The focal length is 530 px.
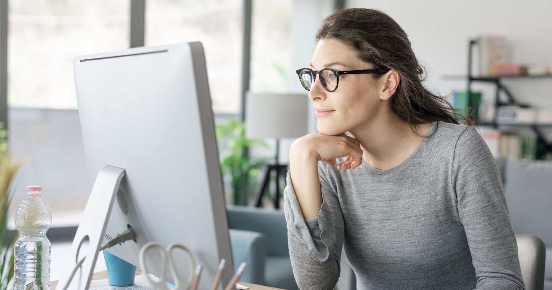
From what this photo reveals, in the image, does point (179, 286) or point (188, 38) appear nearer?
point (179, 286)

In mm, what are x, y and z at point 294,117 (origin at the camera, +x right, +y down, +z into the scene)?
(127, -196, 3736)

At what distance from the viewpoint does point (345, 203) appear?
1453 millimetres

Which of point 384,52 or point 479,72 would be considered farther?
point 479,72

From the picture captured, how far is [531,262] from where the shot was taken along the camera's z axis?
1.38m

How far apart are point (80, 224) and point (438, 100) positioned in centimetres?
102

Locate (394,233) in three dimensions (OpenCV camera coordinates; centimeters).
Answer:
(31, 23, 137)

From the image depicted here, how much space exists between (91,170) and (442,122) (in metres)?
0.88

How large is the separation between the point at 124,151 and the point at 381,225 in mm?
748

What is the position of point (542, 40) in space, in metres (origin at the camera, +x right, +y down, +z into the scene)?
(2.30, -0.90, 4.58)

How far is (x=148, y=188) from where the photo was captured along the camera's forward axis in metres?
0.85

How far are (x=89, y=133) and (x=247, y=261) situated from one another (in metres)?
1.48

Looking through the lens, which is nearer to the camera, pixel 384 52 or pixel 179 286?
pixel 179 286

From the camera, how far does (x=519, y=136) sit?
15.5 feet

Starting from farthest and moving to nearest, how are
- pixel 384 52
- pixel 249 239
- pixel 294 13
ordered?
pixel 294 13 > pixel 249 239 > pixel 384 52

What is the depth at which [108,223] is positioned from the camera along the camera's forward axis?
1.00m

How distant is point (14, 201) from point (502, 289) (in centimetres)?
412

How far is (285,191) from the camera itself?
136 cm

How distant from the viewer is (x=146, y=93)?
81 cm

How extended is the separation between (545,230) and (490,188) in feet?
6.29

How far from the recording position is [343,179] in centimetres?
148

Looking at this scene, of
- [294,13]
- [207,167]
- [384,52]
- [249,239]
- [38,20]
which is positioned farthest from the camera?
[294,13]

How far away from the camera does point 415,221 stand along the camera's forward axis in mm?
1344
